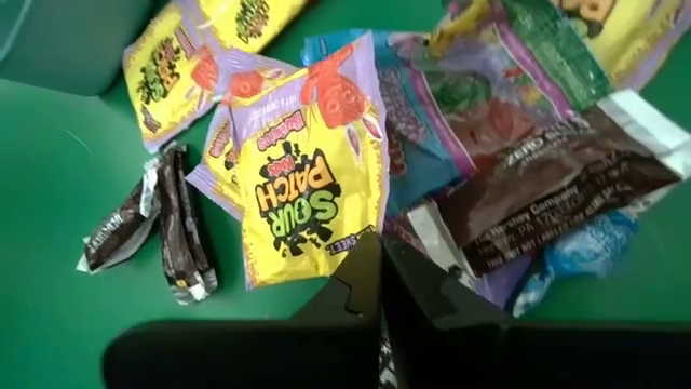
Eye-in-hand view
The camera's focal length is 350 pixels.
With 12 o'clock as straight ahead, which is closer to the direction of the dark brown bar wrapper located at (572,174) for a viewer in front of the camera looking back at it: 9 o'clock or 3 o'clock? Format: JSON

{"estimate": "9 o'clock"}

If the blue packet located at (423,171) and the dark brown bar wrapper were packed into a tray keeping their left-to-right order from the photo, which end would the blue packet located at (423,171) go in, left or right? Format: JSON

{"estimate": "left"}

